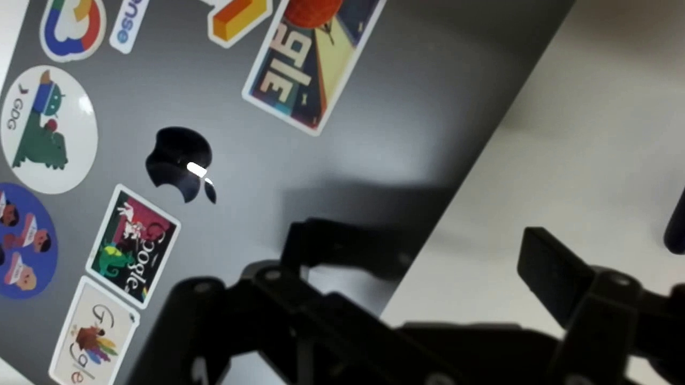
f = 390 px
is the camera less than 100 mm away from the point at (298, 209)
(Y/N)
N

From the camera, how far is the point at (266, 259)? Use a full sentence.
The point at (266, 259) appears at a camera distance of 169 mm.

What is the direct line distance between the point at (298, 209) and the point at (335, 120)? Use a full sentence.
A string stretched from the point at (298, 209) to the point at (335, 120) would measure 40 mm.

What's the camera depth reading for the point at (477, 352)? Use a full sentence.
In camera coordinates, the point at (477, 352) has a depth of 88 mm.

Distance of the point at (560, 359) from the lens? Use a full sentence.
The point at (560, 359) lies at roughly 75 mm from the camera.

